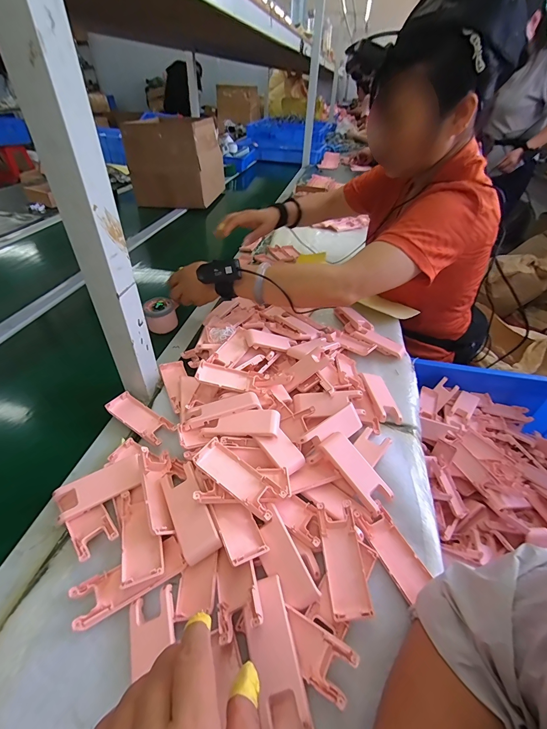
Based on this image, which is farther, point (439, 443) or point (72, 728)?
point (439, 443)

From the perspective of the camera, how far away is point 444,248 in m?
0.569

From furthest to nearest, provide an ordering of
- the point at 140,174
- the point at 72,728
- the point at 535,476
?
1. the point at 140,174
2. the point at 535,476
3. the point at 72,728

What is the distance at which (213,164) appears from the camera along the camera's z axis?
1.283 m

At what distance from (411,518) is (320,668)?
17.9 centimetres

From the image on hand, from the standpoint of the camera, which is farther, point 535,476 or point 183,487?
point 535,476

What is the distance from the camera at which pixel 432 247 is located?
552mm

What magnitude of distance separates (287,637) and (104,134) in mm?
2099

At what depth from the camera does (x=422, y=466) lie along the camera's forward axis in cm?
43.7

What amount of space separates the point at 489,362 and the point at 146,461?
1032 millimetres

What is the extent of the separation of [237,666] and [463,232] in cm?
67.4

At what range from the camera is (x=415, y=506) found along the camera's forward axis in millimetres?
389

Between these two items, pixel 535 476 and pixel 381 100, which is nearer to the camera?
pixel 381 100

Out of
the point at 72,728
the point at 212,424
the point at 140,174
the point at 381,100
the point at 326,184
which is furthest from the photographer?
the point at 326,184

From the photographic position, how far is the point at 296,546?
0.341 metres

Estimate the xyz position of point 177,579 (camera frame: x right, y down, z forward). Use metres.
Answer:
(-0.097, 0.217, 0.327)

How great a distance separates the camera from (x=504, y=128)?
1518 millimetres

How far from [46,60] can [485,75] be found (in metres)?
0.596

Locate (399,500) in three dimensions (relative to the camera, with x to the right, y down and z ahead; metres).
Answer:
(0.152, 0.164, 0.392)

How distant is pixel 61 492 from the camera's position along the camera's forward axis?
1.200 ft

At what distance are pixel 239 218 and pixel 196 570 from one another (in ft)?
2.123

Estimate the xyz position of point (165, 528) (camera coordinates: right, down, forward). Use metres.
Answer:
(-0.111, 0.168, 0.332)

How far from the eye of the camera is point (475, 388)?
2.377 feet
